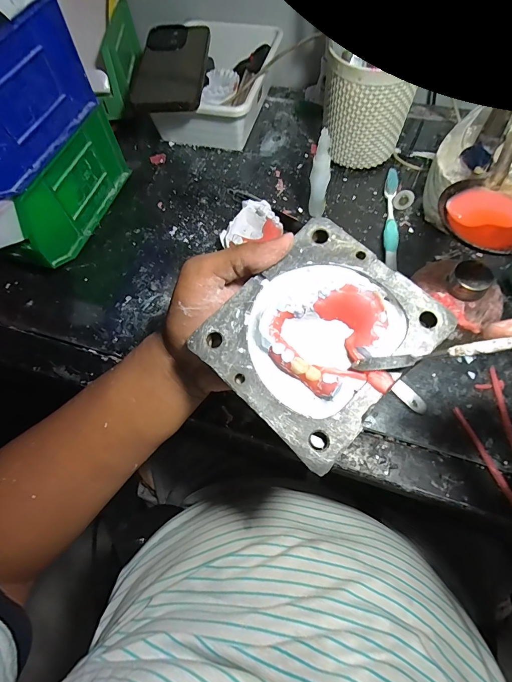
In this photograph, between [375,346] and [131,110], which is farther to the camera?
[131,110]

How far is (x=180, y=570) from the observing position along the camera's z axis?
29.5 centimetres

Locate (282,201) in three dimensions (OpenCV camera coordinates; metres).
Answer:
(0.030, -0.161, 0.398)

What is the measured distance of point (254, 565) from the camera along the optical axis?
10.76 inches

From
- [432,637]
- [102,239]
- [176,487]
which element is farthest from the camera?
[176,487]

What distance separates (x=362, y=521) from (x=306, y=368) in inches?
7.69

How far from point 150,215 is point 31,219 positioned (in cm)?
12.3

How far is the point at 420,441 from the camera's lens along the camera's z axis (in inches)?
11.01

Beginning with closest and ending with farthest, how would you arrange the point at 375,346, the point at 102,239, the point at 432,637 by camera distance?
the point at 375,346 < the point at 432,637 < the point at 102,239

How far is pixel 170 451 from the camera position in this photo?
450 millimetres

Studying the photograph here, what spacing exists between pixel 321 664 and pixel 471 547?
246mm

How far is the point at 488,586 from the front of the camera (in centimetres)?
37.8

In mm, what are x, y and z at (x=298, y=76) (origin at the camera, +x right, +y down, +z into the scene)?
(62, -381, 497)

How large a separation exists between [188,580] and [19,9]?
45.7cm

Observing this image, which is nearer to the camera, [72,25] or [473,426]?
[473,426]

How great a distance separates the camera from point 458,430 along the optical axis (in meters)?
0.278

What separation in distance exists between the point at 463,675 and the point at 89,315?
42.4 centimetres

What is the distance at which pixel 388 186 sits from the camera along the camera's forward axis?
386 mm

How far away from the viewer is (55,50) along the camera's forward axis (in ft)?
0.957

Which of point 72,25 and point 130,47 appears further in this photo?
point 130,47

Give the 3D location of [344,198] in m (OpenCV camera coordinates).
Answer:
(0.102, -0.164, 0.395)

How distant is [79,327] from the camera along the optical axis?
34.1 cm

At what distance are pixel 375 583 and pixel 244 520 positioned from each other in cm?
11.4
